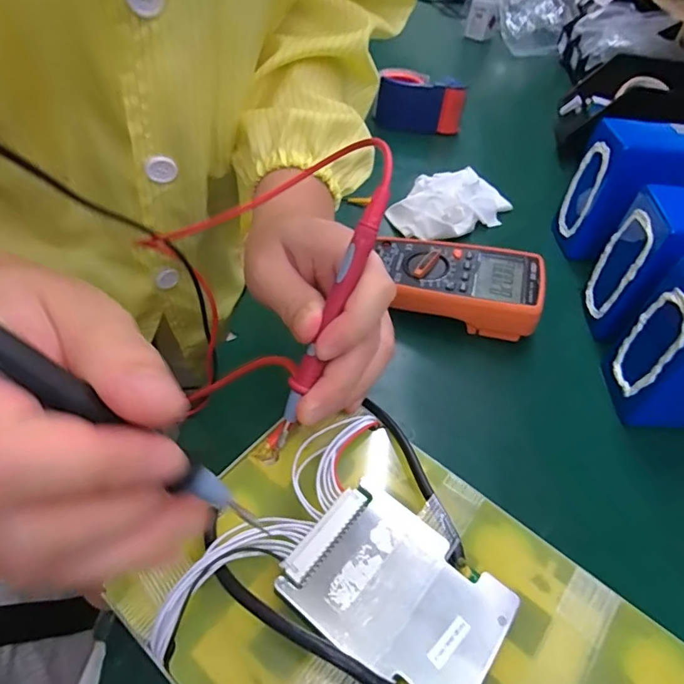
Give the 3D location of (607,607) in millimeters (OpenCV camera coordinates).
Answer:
(111, 111, 204)

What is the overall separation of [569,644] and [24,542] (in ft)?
0.65

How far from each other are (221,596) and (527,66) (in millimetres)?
1210

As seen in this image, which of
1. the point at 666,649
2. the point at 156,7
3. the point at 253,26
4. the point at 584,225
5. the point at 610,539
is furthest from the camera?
the point at 584,225

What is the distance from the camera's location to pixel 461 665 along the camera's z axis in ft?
0.59

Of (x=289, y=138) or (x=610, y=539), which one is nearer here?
(x=289, y=138)

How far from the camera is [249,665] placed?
0.18 meters

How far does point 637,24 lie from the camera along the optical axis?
920 mm

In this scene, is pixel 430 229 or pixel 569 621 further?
pixel 430 229

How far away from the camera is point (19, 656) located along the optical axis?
0.42 m

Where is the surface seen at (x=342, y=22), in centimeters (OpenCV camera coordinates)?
(0.0, -23.7, 36.0)

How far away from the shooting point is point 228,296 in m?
0.49

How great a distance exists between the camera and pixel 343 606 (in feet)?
0.62

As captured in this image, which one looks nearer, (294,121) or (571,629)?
(571,629)

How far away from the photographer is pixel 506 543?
0.719 feet

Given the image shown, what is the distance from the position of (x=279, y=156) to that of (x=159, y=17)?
0.314 ft

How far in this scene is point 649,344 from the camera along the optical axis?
40.5 cm

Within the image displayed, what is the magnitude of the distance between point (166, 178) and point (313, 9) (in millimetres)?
167

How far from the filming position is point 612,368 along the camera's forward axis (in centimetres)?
44.6

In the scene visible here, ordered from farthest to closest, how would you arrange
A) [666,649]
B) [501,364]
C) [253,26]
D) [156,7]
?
[501,364] → [253,26] → [156,7] → [666,649]

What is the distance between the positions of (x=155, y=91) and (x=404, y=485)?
26.1 cm

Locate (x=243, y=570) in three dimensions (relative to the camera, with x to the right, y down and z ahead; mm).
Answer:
(-41, 96, 205)

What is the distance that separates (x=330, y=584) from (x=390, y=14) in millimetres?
433
